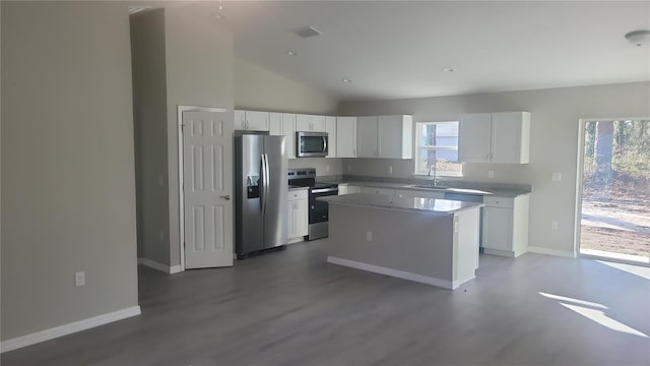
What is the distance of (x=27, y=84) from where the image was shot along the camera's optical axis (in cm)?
358

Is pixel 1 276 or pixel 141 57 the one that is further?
pixel 141 57

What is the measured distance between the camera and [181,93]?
222 inches

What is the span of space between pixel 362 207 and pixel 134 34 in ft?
11.8

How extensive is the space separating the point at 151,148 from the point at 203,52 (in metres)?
1.36

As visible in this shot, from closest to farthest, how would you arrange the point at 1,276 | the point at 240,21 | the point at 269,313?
the point at 1,276 → the point at 269,313 → the point at 240,21

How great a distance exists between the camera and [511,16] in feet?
14.2

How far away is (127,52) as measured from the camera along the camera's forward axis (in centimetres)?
409

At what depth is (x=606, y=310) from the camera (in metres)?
4.44

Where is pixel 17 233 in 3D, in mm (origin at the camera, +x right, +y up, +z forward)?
(-2329, -381, 3572)

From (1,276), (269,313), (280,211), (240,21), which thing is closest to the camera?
(1,276)

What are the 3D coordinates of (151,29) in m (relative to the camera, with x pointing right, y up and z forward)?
(-2.07, 1.83, 5.64)

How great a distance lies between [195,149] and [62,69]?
2.13 metres

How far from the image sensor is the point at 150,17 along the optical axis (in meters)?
5.64

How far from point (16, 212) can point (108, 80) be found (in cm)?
128

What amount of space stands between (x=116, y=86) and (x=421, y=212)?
335cm

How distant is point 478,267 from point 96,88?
474 centimetres

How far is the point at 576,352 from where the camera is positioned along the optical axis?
355cm

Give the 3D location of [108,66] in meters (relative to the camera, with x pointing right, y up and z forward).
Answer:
(-1.84, 0.99, 4.00)

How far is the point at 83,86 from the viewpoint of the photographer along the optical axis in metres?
3.87

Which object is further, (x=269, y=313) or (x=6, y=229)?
(x=269, y=313)

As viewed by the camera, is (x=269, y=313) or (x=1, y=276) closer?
(x=1, y=276)

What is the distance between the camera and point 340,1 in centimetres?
450
